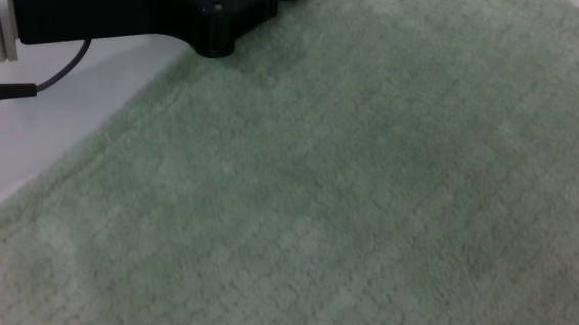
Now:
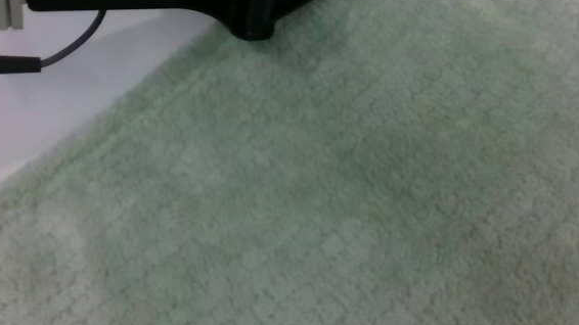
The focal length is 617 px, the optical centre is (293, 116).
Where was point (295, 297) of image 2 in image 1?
[255, 286]
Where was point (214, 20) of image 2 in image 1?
[184, 43]
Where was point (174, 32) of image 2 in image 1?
[151, 60]
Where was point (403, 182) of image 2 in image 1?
[347, 183]
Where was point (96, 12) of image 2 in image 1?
[82, 41]
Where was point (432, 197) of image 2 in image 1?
[371, 195]
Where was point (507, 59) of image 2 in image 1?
[437, 71]
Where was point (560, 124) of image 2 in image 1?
[479, 125]
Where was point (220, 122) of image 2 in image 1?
[191, 138]
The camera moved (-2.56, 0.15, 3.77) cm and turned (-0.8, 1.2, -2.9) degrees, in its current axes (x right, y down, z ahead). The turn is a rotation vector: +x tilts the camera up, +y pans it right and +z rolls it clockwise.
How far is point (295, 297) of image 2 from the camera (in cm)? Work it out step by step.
Match in image 1: (255, 286)
Lens distortion: small
With the camera's turn undone = (255, 286) rotated by (0.8, -1.2, 2.9) degrees = (234, 275)
Disparity in x = 234 − 295 = -61 px
Pixels from centre = 234 − 293 = -59 px
Depth = (focal length × move right − pixels from centre × move ahead) ÷ disparity = (617 × (-2.56) − (-59) × 3.77) ÷ (-61) = (-1579.52 − (-222.43)) ÷ (-61) = -1357.09 ÷ (-61) = 22.2 cm
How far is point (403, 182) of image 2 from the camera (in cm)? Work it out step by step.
Match in image 1: (347, 183)
Lens distortion: small
With the camera's turn undone = (347, 183) rotated by (0.8, -1.2, 2.9) degrees = (331, 177)
Disparity in x = 331 − 403 = -72 px
Pixels from centre = 331 − 293 = 38 px
Depth = (focal length × move right − pixels from centre × move ahead) ÷ disparity = (617 × (-2.56) − 38 × 3.77) ÷ (-72) = (-1579.52 − 143.26) ÷ (-72) = -1722.78 ÷ (-72) = 23.9 cm
